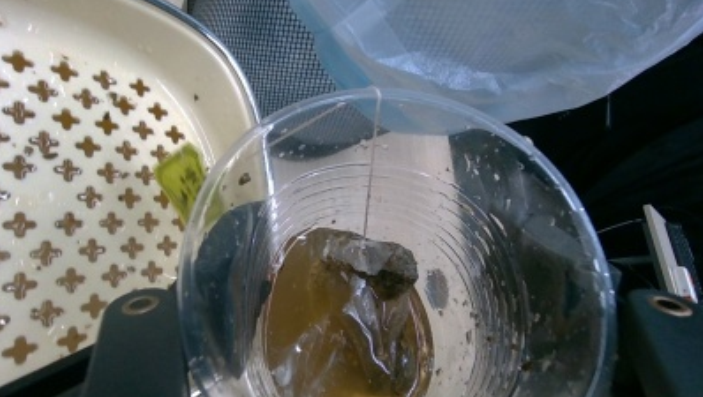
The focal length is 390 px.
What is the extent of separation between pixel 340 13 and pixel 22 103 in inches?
5.00

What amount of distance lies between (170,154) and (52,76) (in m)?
0.05

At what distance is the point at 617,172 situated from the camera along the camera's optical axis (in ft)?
5.89

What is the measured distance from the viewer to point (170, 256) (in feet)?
0.48

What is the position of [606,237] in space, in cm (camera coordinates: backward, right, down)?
(-178.5, 117.5, 18.0)

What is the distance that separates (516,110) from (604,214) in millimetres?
1954

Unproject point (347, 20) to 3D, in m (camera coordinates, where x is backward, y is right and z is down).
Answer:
(-0.177, -0.002, -0.082)

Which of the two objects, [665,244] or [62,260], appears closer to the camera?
[62,260]

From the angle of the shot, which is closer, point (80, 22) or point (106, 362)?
point (106, 362)

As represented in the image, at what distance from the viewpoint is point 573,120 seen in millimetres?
1703

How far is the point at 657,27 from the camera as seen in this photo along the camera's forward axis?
15.8 cm

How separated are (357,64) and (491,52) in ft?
0.21

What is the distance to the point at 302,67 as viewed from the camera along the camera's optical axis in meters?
0.24

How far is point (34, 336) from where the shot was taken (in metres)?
0.11

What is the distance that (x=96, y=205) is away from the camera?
0.431 feet

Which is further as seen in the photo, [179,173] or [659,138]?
[659,138]

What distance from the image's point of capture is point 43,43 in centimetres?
13.0

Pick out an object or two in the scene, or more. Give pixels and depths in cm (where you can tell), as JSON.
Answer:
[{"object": "pan", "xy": [75, 168], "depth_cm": 12.9}, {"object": "cup", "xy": [498, 283]}, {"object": "wet tea bag", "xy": [357, 290]}]
